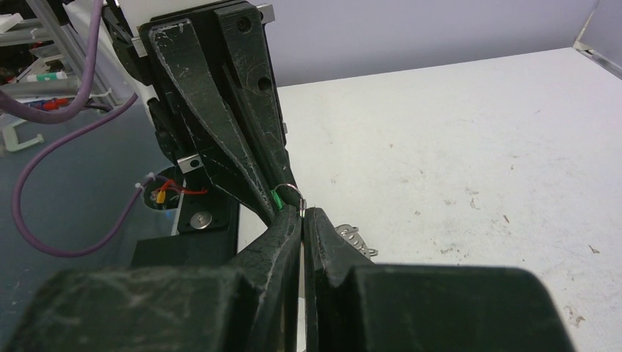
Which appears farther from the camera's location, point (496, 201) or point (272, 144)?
point (496, 201)

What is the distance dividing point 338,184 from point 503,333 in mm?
443

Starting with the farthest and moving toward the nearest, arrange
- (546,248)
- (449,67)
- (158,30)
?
(449,67)
(546,248)
(158,30)

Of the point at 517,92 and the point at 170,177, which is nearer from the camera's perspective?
the point at 170,177

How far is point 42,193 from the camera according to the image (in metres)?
0.515

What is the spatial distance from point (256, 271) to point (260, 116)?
111 mm

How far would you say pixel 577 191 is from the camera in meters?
0.424

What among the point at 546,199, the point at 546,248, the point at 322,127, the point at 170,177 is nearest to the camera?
the point at 546,248

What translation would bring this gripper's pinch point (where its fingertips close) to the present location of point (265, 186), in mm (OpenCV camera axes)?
(-19, -12, 18)

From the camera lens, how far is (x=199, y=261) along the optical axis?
0.400 meters

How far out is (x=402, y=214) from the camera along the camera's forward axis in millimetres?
424

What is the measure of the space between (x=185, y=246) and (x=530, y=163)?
19.79 inches

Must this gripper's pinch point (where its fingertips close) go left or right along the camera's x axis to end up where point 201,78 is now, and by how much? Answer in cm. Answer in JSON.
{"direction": "left", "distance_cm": 5.2}

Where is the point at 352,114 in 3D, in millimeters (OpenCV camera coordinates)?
(80, -111, 586)

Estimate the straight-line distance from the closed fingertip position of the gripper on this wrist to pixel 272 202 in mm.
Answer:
24

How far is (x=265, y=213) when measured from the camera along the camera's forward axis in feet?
0.555

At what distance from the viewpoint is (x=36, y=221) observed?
47.4cm

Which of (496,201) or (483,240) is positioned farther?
(496,201)

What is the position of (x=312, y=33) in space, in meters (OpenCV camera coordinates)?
(0.007, -0.289, 0.645)

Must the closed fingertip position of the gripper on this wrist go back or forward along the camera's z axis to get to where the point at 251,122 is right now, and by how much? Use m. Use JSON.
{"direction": "forward", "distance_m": 0.022}

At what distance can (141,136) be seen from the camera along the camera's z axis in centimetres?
59.5

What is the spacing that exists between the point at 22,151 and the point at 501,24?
99.6 centimetres

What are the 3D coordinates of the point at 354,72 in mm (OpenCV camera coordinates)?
(103, -231, 712)

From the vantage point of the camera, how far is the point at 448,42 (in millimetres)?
684

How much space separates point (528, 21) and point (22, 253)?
995 millimetres

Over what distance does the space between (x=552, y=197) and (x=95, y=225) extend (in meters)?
0.637

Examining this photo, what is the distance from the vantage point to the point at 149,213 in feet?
1.519
